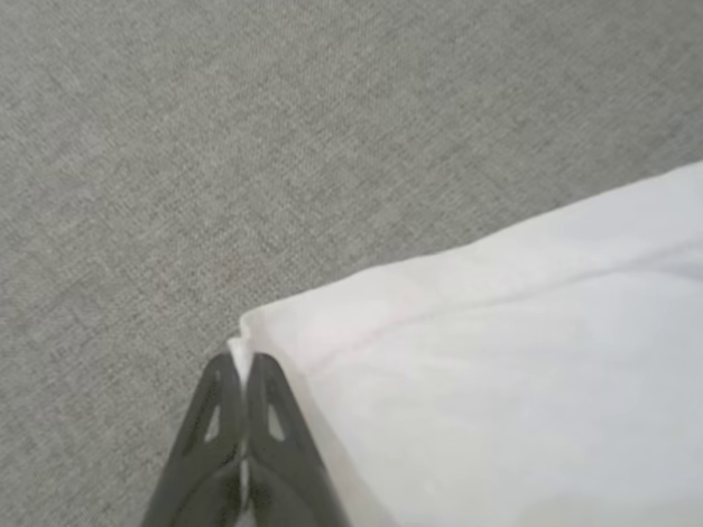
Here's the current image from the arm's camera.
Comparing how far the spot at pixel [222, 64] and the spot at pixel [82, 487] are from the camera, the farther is the spot at pixel [222, 64].
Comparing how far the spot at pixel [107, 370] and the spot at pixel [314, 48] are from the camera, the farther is the spot at pixel [314, 48].
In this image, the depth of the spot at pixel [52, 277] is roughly 4.1 inches.
